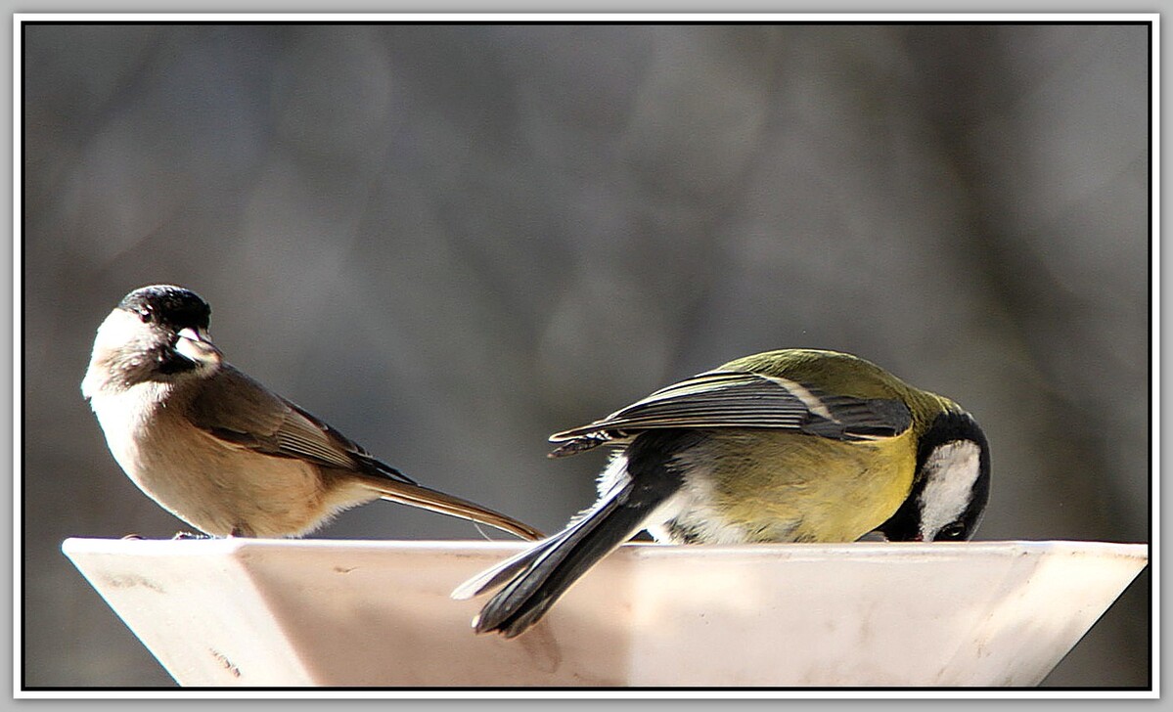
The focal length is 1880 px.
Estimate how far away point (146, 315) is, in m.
0.493
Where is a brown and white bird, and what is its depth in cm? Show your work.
Pixel: (230, 433)
Edges: (93, 356), (532, 539)
Apparent size = sqrt((532 - 93)^2 + (539 - 356)^2) = 476 px
Real size ≈ 12.1 cm
Distance from the camera = focal length * real size / apparent size = 1880 * 12.1 / 476 = 47.8 cm
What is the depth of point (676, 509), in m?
0.437
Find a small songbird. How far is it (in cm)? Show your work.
Pixel: (758, 471)
Edges: (453, 594), (969, 420)
Apparent size = sqrt((969 - 453)^2 + (594 - 420)^2) = 545 px
Real size ≈ 13.0 cm
Distance from the camera = focal length * real size / apparent size = 1880 * 13.0 / 545 = 44.8 cm
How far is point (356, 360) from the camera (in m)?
0.643
